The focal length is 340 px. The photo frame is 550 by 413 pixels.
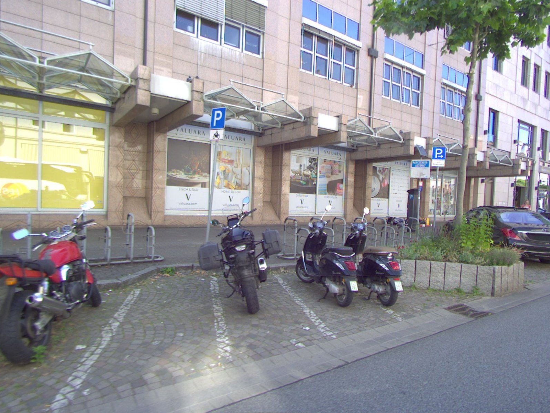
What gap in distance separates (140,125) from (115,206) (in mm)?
2944

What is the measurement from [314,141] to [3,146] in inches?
388

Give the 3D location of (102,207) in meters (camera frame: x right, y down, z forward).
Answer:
(-5.48, 0.03, 10.65)

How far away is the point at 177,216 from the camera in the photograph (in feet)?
39.2

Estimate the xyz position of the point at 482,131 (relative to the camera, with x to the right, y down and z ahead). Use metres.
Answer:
(14.92, -5.15, 24.75)

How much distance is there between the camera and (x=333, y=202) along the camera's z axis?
54.7ft

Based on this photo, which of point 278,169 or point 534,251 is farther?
point 278,169

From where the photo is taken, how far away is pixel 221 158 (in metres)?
13.0

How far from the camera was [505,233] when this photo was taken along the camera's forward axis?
9294mm

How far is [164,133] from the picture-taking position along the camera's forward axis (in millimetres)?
11667

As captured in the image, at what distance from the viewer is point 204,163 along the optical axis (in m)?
12.7

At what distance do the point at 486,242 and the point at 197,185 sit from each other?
917 centimetres

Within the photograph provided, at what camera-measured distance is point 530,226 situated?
9.07 metres

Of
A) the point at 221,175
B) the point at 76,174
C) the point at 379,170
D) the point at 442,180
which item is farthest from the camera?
the point at 442,180

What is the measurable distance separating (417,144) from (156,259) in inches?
467

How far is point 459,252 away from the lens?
6.50 m

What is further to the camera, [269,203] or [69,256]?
[269,203]

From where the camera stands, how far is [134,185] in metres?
11.7

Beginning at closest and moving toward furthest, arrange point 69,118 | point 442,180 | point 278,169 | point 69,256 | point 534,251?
point 69,256 → point 534,251 → point 69,118 → point 278,169 → point 442,180

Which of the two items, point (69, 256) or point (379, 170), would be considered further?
point (379, 170)

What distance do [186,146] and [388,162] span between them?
1163 centimetres

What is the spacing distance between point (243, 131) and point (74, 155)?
6.05 meters

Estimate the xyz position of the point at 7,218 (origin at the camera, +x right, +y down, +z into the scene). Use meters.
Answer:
(-7.34, 0.30, 9.11)
